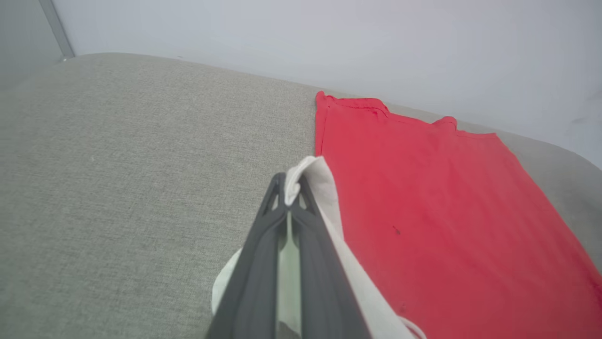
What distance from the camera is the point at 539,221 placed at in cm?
25.4

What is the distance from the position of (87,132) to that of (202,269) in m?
0.196

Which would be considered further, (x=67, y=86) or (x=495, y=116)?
(x=495, y=116)

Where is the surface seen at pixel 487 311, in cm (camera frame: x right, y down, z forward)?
(15.0, 12.0, 17.5)

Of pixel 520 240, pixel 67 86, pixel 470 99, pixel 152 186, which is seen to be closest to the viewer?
pixel 152 186

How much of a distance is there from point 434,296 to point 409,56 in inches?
20.32

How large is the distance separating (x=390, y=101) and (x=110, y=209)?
0.611 m

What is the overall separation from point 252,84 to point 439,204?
0.313m

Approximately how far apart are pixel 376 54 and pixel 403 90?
0.403 feet

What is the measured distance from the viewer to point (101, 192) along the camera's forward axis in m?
0.188

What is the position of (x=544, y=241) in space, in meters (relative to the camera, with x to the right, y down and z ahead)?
(0.267, 0.087, 0.235)

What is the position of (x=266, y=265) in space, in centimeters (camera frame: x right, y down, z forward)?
(-0.9, 2.8, 6.1)

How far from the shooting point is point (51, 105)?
0.253 metres

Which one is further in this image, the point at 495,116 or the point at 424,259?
the point at 495,116

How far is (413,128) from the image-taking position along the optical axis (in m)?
0.360

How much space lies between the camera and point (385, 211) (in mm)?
225

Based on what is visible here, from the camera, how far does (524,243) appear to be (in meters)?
0.231

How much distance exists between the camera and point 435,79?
562 millimetres

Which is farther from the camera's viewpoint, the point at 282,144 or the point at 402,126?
the point at 402,126

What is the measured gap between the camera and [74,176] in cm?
19.3

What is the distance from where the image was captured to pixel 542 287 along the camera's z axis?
0.201 meters

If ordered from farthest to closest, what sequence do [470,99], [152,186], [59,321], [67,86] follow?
[470,99] > [67,86] > [152,186] > [59,321]

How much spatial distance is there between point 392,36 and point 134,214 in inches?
22.18
